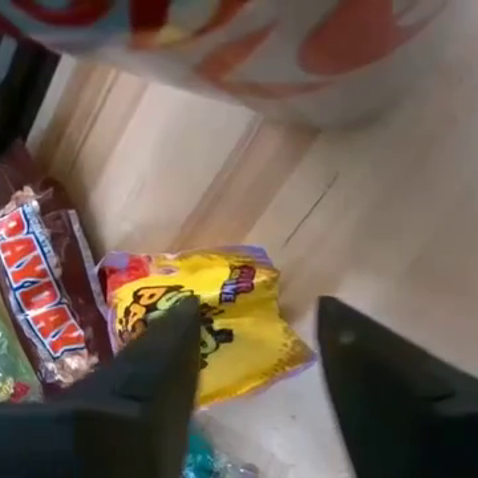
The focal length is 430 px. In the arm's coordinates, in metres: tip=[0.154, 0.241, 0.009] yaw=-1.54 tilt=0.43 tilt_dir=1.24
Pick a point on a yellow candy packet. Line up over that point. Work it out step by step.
Yellow candy packet: at (221, 312)
Where the gripper would land: (264, 317)
Offset right in the picture: about -0.009 m
Offset up in the picture: about 0.003 m
Picture right, in the arm's axes = (cos(yaw), sin(yaw)) = (cos(-1.54), sin(-1.54)) = (0.031, -1.000)
Picture up, in the arm's axes = (-sin(yaw), cos(yaw)) = (1.000, 0.031)
Move = offset right * picture right + offset up * picture up = -0.009 * (0.031, -1.000) + 0.003 * (1.000, 0.031) = (0.003, 0.009) m
Target = tip + move = (0.154, 0.241) + (0.003, 0.009) = (0.157, 0.250) m
Length of the move = sqrt(0.003^2 + 0.009^2) = 0.009 m
Already lined up (within 0.02 m)? 0.009 < 0.02, so yes
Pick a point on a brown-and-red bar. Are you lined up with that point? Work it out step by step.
Brown-and-red bar: at (36, 287)
Where the gripper would land: (264, 317)
Offset right in the picture: about -0.090 m
Offset up in the picture: about -0.006 m (as if seen from straight overhead; perspective puts the point's pixel above the landing spot)
Picture right, in the arm's axes = (cos(yaw), sin(yaw)) = (cos(-1.54), sin(-1.54)) = (0.031, -1.000)
Picture up, in the arm's axes = (-sin(yaw), cos(yaw)) = (1.000, 0.031)
Move = offset right * picture right + offset up * picture up = -0.090 * (0.031, -1.000) + (-0.006) * (1.000, 0.031) = (-0.009, 0.090) m
Target = tip + move = (0.154, 0.241) + (-0.009, 0.090) = (0.145, 0.331) m
Length of the move = sqrt((-0.009)^2 + 0.090^2) = 0.090 m
Lined up (within 0.02 m)? 0.090 >= 0.02, so no
